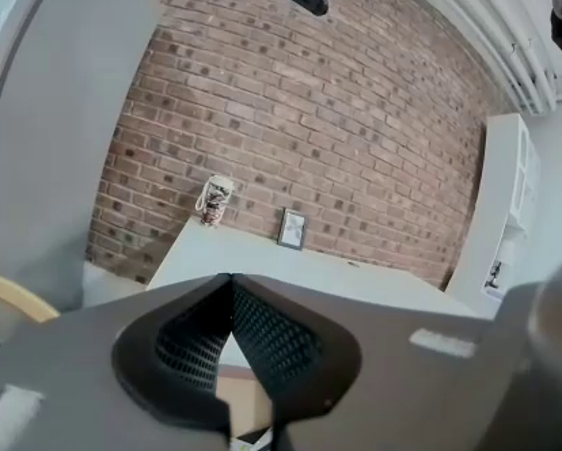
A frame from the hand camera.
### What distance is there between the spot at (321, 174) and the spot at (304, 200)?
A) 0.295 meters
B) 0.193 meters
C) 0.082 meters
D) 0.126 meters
D

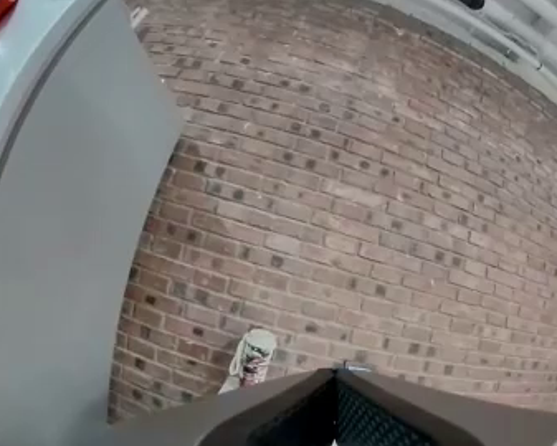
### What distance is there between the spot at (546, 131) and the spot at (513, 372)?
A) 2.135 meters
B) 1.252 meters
B

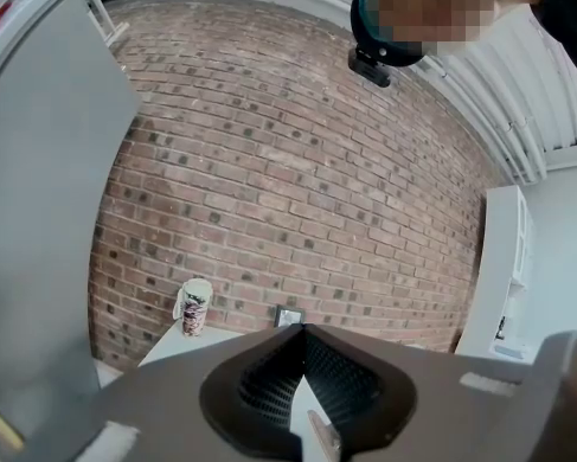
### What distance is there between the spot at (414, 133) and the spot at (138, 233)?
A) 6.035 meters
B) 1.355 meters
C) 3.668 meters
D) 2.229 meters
B

